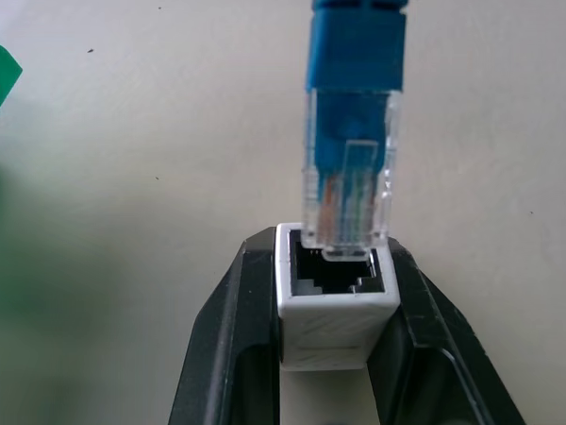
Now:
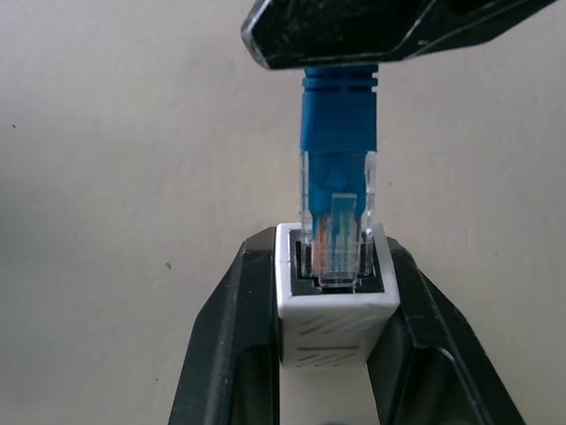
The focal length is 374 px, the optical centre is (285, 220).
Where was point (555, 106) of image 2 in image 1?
out of view
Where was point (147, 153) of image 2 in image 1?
[255, 207]
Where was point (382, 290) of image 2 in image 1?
on the gripper
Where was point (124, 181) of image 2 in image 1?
[235, 237]
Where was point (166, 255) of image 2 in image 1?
hidden
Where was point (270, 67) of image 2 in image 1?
moved
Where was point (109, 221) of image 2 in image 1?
hidden
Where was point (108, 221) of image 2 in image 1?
hidden
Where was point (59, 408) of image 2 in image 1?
out of view
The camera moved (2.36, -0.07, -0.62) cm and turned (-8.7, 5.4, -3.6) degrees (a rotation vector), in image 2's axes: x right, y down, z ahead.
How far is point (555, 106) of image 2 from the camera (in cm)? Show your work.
Match in image 1: out of view, so can't triangulate
Estimated depth ≈ 12.8 cm
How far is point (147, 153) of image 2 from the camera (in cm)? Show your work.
Match in image 1: (255, 207)
Lens distortion: small
Corrected for the turn = (255, 207) rotated by (8.7, -5.4, 3.6) degrees = (221, 146)
Parallax in x = 221 - 147 = 74 px
Pixels from centre = 221 - 285 = -64 px
Depth = (focal length × move right - pixels from centre × move ahead) / parallax = (374 × 2.36 - (-64) × (-0.62)) / 74 = (882.64 - 39.68) / 74 = 842.96 / 74 = 11.4 cm
